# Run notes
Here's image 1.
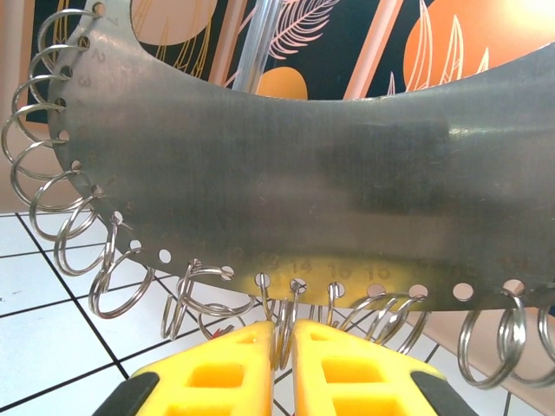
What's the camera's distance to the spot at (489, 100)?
Approximately 71 millimeters.
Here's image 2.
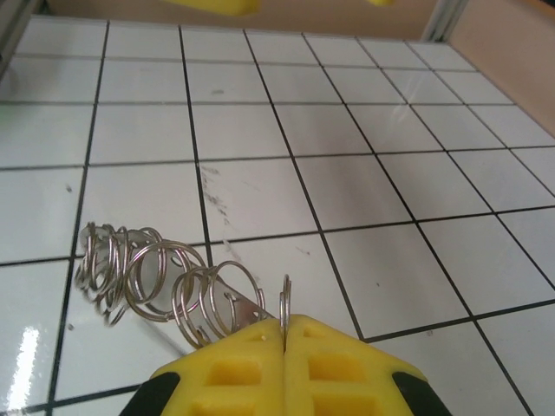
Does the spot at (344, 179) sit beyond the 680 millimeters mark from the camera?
No.
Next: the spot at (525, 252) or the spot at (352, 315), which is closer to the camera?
The spot at (352, 315).
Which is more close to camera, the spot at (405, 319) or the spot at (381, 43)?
The spot at (405, 319).
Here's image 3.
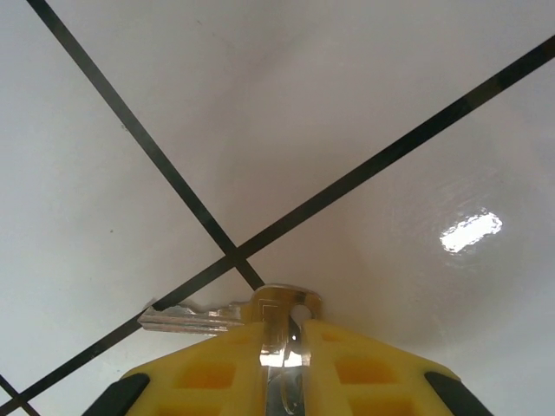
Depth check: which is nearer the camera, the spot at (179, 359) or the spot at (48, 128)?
The spot at (179, 359).
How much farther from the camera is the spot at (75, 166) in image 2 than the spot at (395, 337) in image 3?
219 millimeters.
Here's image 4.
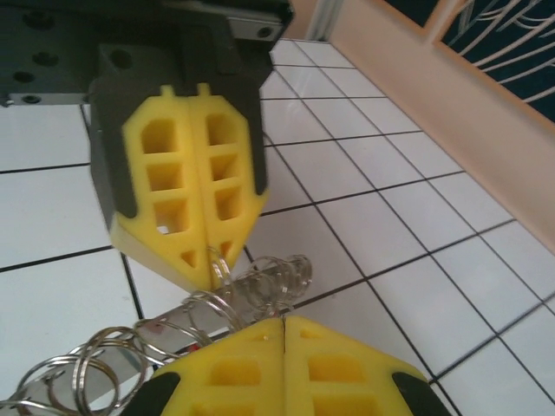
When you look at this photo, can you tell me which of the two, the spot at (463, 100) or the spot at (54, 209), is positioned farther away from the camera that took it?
The spot at (463, 100).
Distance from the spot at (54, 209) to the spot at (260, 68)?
Approximately 232 millimeters.
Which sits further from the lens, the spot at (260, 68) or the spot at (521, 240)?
The spot at (521, 240).
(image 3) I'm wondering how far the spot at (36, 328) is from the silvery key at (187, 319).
Approximately 53 millimeters.
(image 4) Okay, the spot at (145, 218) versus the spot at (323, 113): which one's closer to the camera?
The spot at (145, 218).
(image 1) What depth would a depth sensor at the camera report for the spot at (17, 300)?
Approximately 340 millimeters.
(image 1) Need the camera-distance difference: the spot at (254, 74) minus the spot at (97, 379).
Approximately 463 millimeters.
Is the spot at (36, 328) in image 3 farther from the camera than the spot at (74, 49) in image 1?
Yes.
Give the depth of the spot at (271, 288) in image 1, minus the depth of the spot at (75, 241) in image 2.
-173 millimeters.
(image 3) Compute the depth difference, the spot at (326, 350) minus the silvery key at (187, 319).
Approximately -29 millimeters.
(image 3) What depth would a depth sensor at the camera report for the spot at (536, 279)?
Approximately 83 millimeters.
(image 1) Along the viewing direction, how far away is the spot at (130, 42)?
Approximately 87 millimeters.
